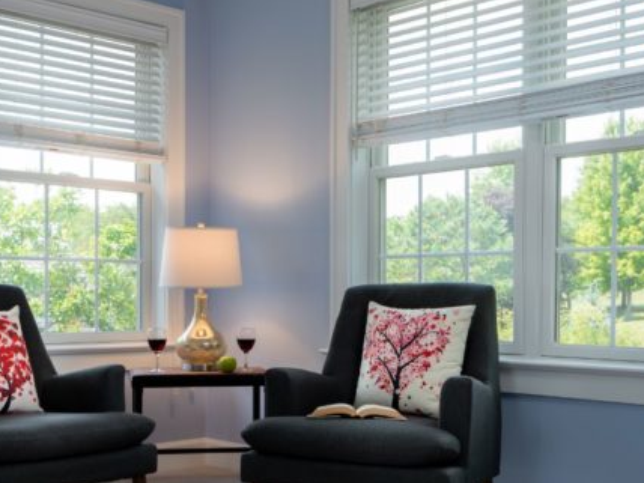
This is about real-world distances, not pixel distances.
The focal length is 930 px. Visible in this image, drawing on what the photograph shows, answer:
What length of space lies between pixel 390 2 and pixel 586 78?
3.35ft

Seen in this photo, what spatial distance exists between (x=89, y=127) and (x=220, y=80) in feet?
2.52

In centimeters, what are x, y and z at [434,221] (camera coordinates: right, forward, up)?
(47, 400, 8)

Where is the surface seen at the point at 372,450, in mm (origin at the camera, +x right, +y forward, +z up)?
(155, 2880, -648)

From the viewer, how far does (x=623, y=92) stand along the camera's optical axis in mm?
3355

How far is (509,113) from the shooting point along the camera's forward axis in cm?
368

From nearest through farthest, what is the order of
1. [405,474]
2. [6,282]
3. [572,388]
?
[405,474] → [572,388] → [6,282]

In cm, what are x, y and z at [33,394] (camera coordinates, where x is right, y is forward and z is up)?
(-106, 334, -56)

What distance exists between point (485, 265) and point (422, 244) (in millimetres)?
331

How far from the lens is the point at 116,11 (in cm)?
449

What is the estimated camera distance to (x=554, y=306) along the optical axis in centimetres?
357

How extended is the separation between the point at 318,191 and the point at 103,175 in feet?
3.63

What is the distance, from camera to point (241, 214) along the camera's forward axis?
469 centimetres

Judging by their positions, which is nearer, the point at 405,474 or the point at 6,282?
the point at 405,474

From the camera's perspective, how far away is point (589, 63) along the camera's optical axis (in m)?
3.46

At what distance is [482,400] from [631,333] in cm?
70

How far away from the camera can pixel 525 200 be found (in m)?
3.66

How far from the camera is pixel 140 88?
465 cm

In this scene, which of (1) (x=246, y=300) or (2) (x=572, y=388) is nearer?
(2) (x=572, y=388)

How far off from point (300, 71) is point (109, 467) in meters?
2.16

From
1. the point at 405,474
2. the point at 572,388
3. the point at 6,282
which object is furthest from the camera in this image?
the point at 6,282

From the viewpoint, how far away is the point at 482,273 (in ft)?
12.5
